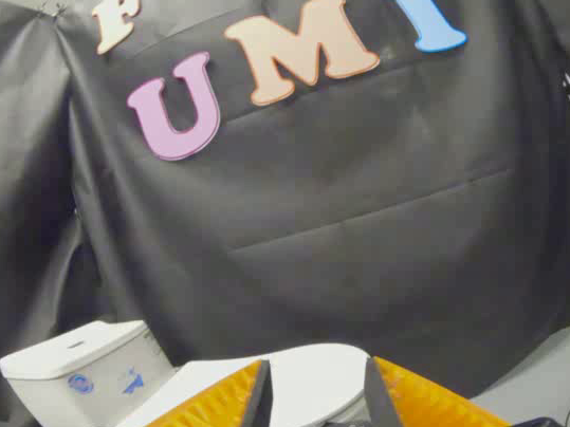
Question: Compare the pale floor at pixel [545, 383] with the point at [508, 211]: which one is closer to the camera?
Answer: The pale floor at pixel [545, 383]

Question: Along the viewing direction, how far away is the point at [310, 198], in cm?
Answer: Roughly 80.1 centimetres

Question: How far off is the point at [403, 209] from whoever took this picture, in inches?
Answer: Roughly 29.4 inches

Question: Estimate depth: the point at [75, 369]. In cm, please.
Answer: Roughly 27.7 centimetres

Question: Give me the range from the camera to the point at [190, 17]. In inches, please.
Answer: Roughly 35.2 inches

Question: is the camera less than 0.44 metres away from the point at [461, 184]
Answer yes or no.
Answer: No

